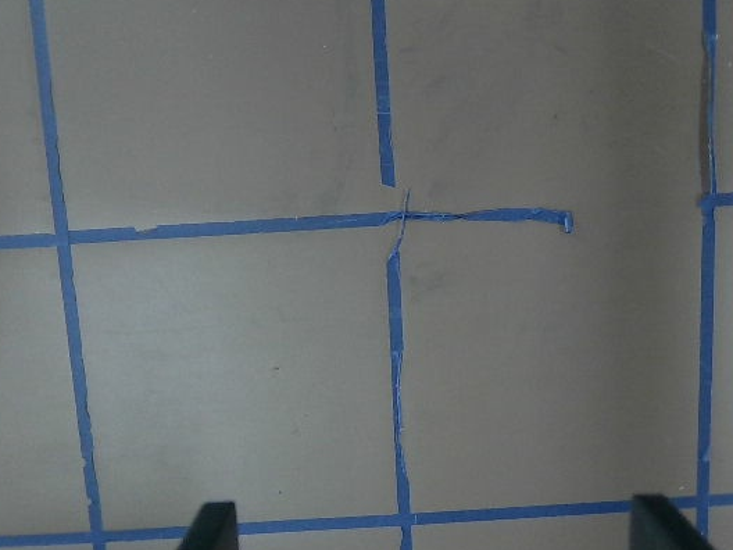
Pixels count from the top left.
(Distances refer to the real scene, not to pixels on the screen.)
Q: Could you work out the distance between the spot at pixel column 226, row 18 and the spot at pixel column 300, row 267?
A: roughly 7.3 inches
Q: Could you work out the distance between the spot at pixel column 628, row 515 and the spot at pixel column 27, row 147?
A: roughly 21.3 inches
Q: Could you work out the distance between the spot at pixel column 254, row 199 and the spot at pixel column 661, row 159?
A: roughly 11.9 inches
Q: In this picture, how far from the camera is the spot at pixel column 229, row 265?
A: Roughly 19.2 inches.
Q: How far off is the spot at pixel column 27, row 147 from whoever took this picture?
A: The spot at pixel column 27, row 147 sits about 18.9 inches away.
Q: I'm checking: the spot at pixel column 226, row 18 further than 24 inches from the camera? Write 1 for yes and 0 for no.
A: 0
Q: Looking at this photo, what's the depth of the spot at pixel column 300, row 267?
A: About 19.2 inches from the camera.
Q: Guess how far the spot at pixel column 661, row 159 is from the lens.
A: Roughly 18.6 inches.
